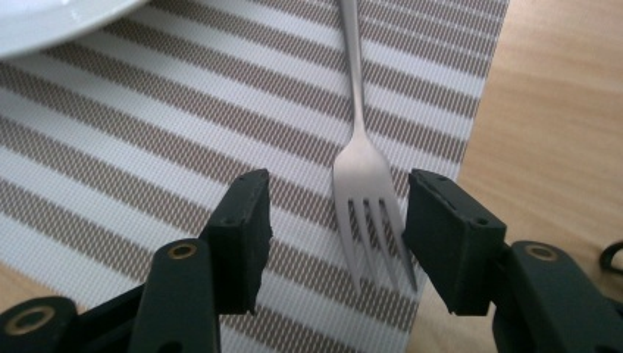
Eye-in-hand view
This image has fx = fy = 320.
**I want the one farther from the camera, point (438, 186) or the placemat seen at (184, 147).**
the placemat seen at (184, 147)

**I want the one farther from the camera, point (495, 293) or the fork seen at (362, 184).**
the fork seen at (362, 184)

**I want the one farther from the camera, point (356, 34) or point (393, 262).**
point (356, 34)

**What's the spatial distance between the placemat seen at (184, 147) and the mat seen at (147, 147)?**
0.016m

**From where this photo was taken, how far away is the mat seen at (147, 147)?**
0.133m

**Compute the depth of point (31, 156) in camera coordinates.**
0.132m

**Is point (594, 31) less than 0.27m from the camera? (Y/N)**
Y

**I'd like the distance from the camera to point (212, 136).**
0.134m

